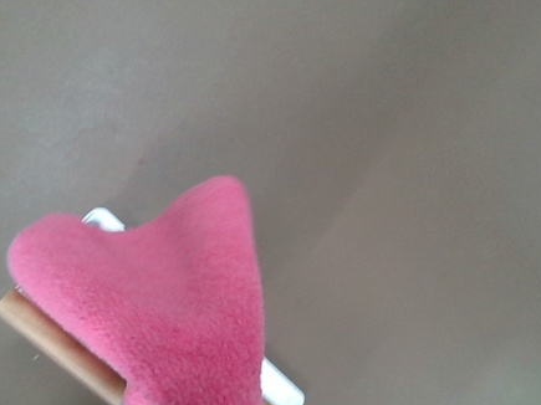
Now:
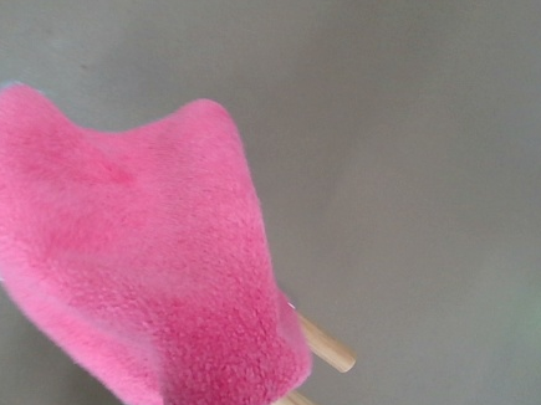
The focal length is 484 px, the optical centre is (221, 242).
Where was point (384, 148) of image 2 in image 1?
[411, 250]
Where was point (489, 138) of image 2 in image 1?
[518, 246]
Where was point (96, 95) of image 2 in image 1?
[148, 186]
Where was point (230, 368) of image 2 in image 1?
moved
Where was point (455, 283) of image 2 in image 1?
[462, 383]
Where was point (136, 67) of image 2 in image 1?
[187, 163]
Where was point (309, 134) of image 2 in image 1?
[339, 233]
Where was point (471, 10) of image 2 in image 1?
[519, 120]
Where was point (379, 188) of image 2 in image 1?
[401, 288]
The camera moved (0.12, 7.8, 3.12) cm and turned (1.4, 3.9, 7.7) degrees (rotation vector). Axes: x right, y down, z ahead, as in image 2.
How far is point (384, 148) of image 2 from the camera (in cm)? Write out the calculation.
In image 1: (411, 250)
Lens distortion: small
Corrected for the turn = (411, 250) rotated by (-1.4, -3.9, -7.7) degrees = (374, 239)
Disparity in y = 239 - 148 = 91 px
Pixels from centre = 239 - 242 = -3 px
Depth = (focal length × move down - pixels from centre × move ahead) / disparity = (484 × 7.8 - (-3) × 3.12) / 91 = (3775.2 - (-9.36)) / 91 = 3784.56 / 91 = 41.6 cm
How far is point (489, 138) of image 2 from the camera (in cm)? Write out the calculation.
In image 1: (518, 246)
Lens distortion: small
Corrected for the turn = (518, 246) rotated by (-1.4, -3.9, -7.7) degrees = (473, 221)
Disparity in y = 221 - 138 = 83 px
Pixels from centre = 221 - 242 = -21 px
Depth = (focal length × move down - pixels from centre × move ahead) / disparity = (484 × 7.8 - (-21) × 3.12) / 83 = (3775.2 - (-65.52)) / 83 = 3840.72 / 83 = 46.3 cm
